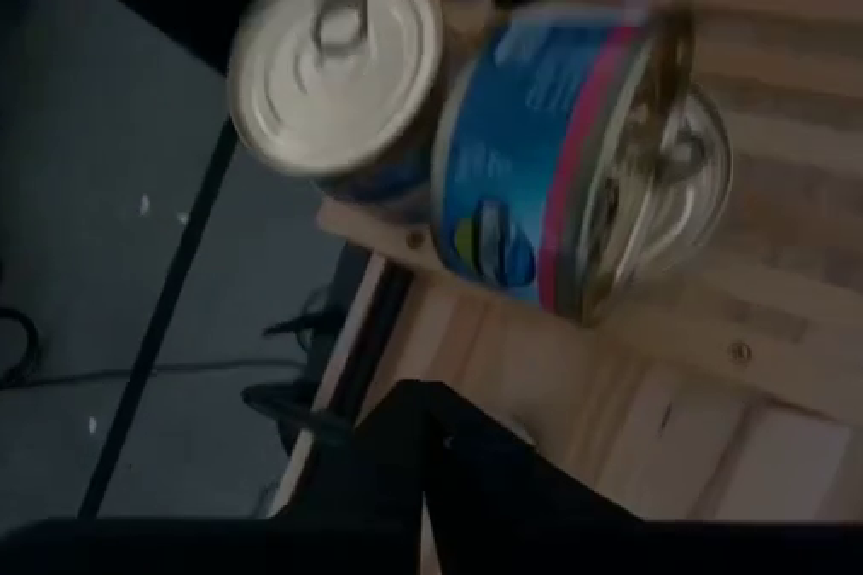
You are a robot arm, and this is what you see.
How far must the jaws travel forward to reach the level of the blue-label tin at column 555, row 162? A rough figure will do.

3 centimeters

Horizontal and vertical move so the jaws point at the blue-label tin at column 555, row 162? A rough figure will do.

3 centimeters right; 4 centimeters up

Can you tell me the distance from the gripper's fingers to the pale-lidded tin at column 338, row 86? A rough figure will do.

13 centimeters

